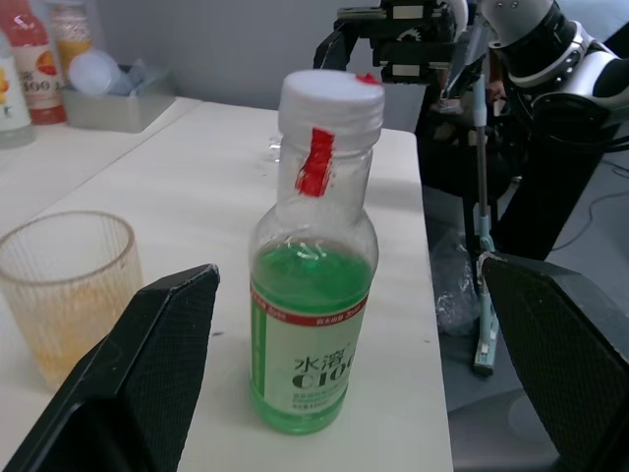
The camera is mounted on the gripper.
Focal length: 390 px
> What's the distance to the point at (329,301) from the camera position? No need to be exact. Tell me briefly.
Close to 174 millimetres.
> At what distance from the camera does the point at (85,39) appear? No need to be exact. Tell me briefly.
Somewhere near 610 millimetres.
> Along the viewing direction, how far away is the point at (596,391)? No need to be exact. Tell me briefly.
I'd estimate 62 millimetres.
> What's the range from the camera to the point at (343,285)? No need to be exact. Tell me briefly.
I'd estimate 174 millimetres.
> The point at (329,301) and the point at (584,136): distance? No need to be exact. Tell me briefly.
About 299 millimetres.
